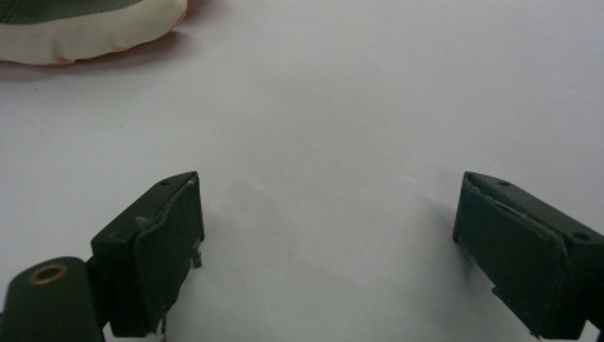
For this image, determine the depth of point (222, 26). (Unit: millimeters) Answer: I'd estimate 153 mm.
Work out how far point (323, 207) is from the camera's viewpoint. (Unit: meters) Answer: Depth: 0.112 m.
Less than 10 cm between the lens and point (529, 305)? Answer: yes
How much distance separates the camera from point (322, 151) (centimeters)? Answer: About 12.2 cm from the camera.
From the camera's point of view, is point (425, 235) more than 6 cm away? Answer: yes
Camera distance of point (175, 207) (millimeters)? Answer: Its depth is about 76 mm.
